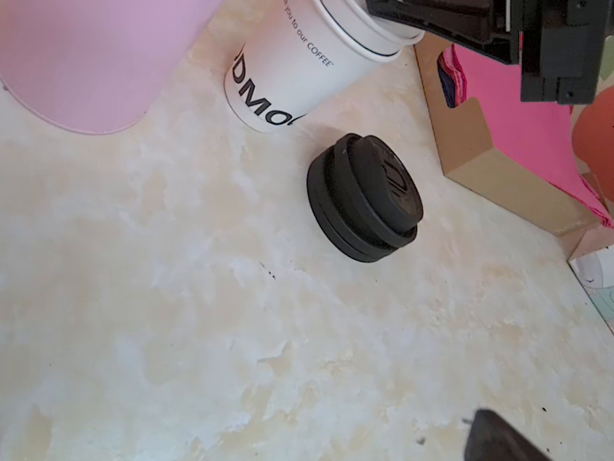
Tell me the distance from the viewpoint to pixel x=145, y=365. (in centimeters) approximately 24.8 centimeters
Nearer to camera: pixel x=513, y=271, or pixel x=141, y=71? pixel x=141, y=71
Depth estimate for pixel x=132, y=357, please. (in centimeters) approximately 24.5 centimeters
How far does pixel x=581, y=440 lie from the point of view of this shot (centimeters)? approximately 48.8 centimeters
